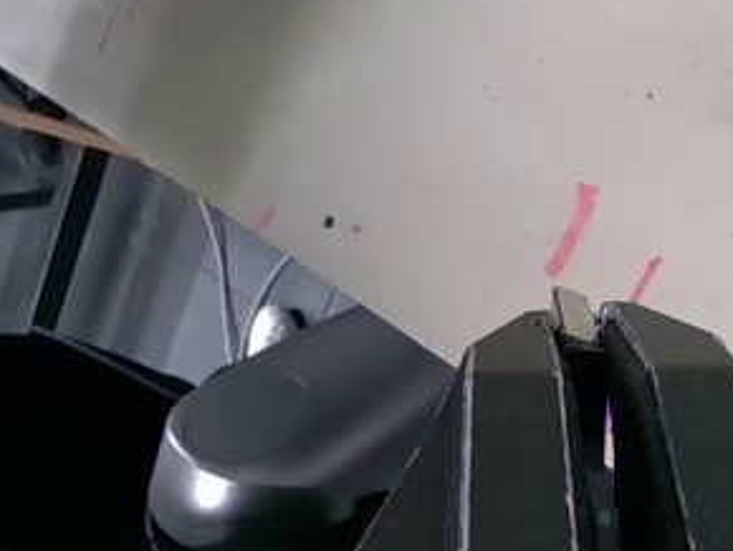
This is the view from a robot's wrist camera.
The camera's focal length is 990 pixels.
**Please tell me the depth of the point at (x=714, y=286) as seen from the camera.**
~17.3 cm

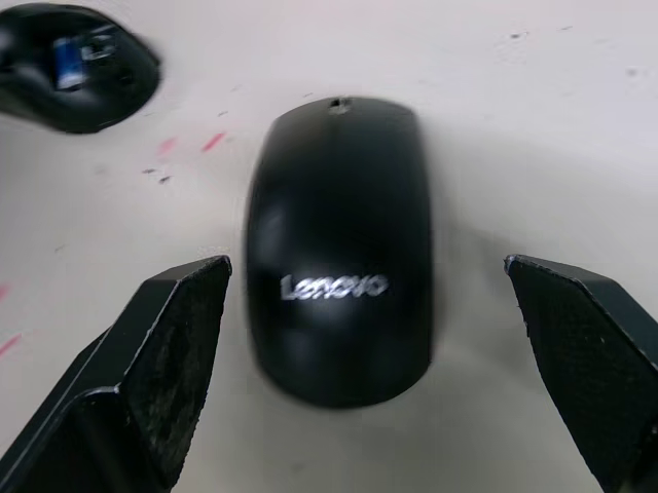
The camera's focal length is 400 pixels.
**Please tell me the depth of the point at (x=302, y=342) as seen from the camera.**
~10.1 cm

